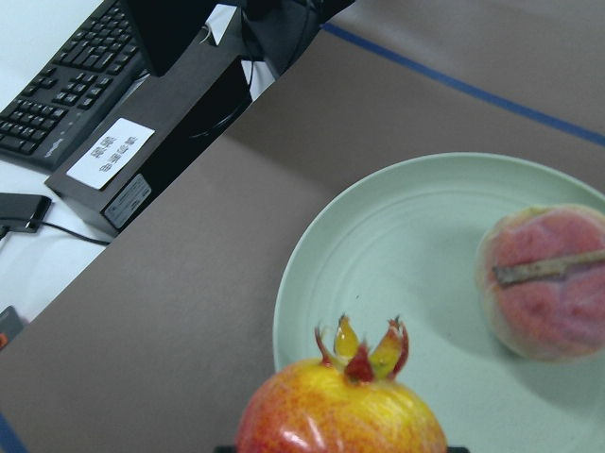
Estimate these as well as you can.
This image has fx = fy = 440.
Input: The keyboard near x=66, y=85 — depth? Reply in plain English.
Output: About 0.570 m from the camera.
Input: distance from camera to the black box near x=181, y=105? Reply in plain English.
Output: Its depth is about 0.457 m.
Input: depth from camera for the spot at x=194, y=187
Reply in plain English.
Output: It's 0.355 m away.
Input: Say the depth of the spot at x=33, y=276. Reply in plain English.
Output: 0.446 m, roughly.
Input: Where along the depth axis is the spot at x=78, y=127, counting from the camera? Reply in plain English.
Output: Roughly 0.530 m.
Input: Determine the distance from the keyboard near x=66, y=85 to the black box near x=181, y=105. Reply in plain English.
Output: I get 0.222 m.
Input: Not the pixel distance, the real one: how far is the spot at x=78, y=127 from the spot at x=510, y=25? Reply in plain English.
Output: They're about 0.488 m apart.
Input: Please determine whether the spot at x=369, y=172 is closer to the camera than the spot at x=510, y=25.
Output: Yes.
